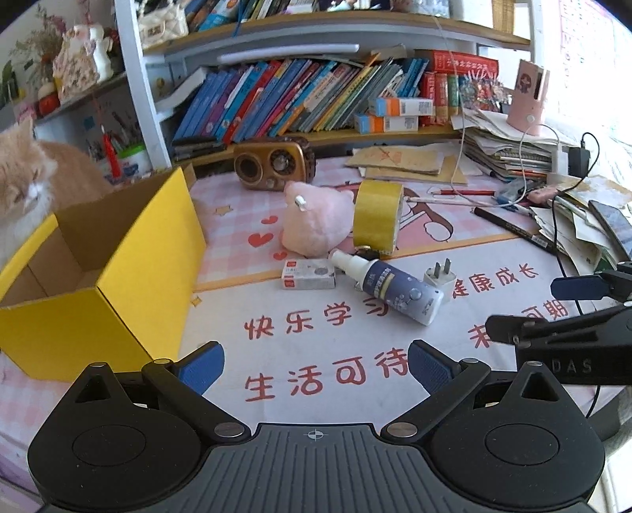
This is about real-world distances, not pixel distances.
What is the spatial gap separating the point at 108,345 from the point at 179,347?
0.079 meters

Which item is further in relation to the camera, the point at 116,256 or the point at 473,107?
the point at 473,107

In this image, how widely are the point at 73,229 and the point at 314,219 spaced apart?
35.8 centimetres

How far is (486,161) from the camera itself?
0.505 meters

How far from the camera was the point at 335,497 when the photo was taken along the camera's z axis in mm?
41

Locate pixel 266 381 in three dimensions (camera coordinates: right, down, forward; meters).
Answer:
(-0.041, 0.088, 0.225)

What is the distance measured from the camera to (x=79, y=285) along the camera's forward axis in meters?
0.348

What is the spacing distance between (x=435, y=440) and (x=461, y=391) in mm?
24

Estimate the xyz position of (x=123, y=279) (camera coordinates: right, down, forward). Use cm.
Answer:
(-13.9, 0.5, 17.8)

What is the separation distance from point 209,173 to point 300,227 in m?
0.436

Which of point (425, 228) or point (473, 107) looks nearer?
point (425, 228)

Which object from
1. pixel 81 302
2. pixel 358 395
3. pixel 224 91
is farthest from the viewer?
pixel 224 91

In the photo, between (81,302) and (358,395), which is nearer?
(81,302)

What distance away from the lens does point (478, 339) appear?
23.1cm

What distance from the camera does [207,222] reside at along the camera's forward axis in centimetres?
43.4

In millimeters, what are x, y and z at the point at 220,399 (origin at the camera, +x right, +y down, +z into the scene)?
(-78, 102, 213)

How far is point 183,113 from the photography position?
1.961 ft

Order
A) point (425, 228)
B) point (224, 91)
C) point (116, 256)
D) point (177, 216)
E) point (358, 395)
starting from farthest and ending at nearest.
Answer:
point (224, 91), point (425, 228), point (177, 216), point (358, 395), point (116, 256)

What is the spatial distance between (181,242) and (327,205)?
163mm

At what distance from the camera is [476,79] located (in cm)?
53.2

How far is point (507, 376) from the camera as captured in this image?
0.079 meters

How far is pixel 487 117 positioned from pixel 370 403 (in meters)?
0.623

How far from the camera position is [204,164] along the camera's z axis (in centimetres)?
61.8
